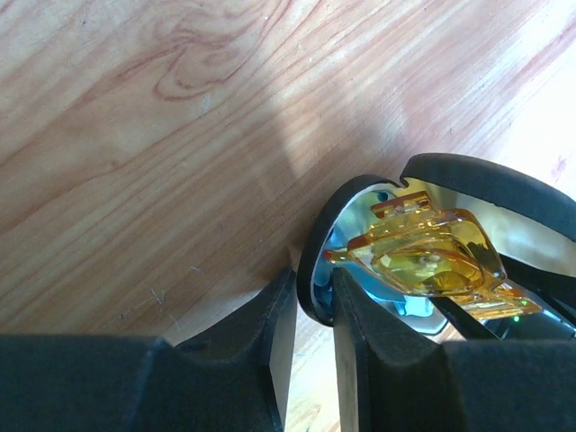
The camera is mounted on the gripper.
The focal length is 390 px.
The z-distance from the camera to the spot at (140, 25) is 9 centimeters.
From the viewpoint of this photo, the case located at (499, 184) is 13 centimeters away.
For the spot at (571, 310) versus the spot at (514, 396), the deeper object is the spot at (571, 310).
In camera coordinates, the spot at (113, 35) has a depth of 8 centimeters.
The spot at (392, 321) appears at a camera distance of 9 centimeters.
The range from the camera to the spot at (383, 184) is 14 centimeters.
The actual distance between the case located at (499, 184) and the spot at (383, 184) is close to 4 centimeters.
